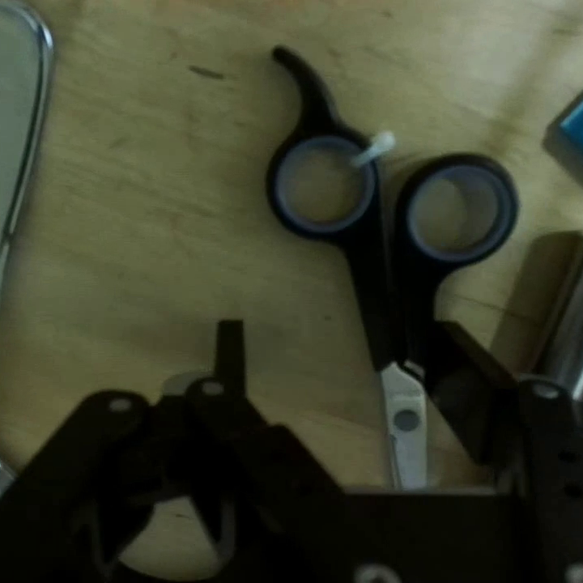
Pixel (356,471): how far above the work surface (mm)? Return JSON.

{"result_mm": 0}

